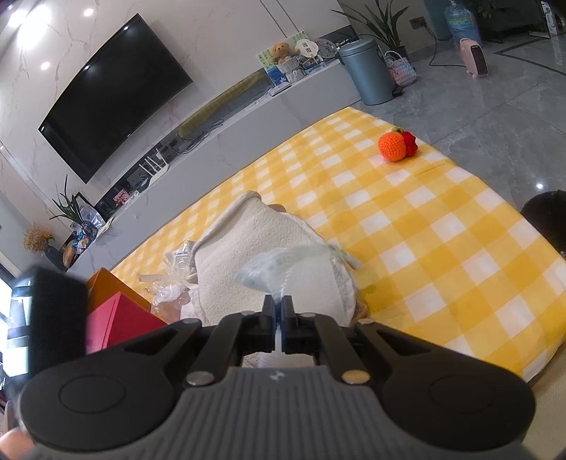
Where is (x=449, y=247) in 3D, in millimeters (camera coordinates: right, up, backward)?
(145, -7, -192)

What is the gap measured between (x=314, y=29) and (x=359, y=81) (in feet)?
1.776

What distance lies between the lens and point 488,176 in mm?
607

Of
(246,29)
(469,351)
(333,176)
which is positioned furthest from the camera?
(246,29)

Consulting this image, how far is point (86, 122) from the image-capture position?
1.346 meters

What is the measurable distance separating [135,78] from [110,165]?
28.15 inches

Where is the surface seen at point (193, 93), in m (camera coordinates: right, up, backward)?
(-0.564, 0.967, -1.492)

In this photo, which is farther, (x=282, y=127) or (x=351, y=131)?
(x=282, y=127)

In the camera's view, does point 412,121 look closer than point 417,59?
Yes

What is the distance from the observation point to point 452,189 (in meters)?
0.224

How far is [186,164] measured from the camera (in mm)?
1568

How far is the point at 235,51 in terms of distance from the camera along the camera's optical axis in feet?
4.463

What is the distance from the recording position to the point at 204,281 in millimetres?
218

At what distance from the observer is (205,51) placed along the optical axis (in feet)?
4.351

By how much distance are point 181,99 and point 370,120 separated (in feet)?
5.070

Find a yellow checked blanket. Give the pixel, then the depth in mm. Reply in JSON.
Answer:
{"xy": [407, 226], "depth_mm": 232}

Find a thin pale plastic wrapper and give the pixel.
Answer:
[283,265]

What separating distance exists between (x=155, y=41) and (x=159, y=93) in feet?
1.174

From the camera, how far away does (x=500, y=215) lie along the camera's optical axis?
0.574 ft

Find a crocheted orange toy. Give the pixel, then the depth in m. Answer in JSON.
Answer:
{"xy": [393, 143], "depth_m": 0.287}
